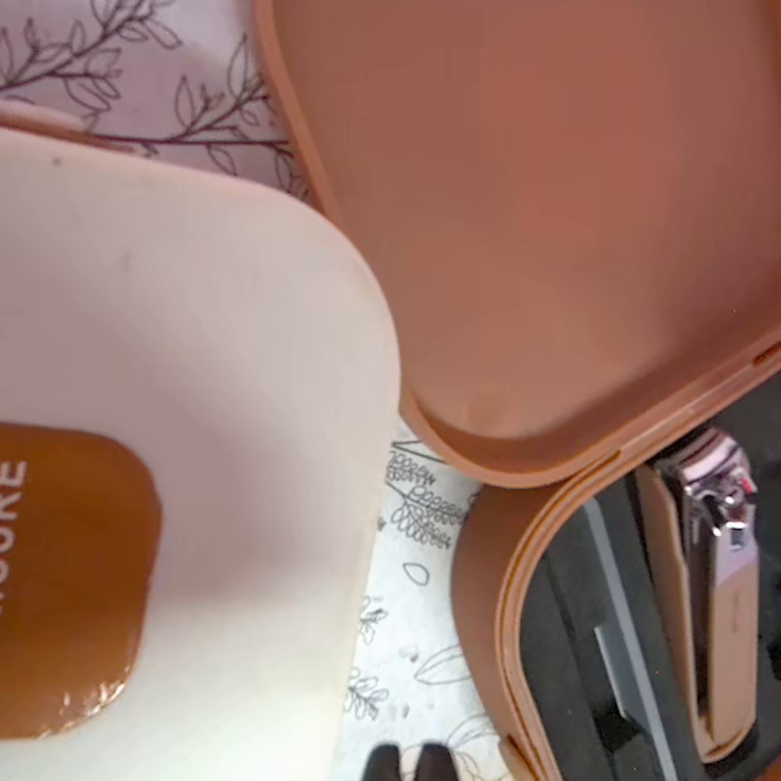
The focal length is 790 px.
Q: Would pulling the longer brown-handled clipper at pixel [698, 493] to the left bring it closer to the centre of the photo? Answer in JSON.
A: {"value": "yes"}
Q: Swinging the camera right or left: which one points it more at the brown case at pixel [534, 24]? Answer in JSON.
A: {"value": "right"}
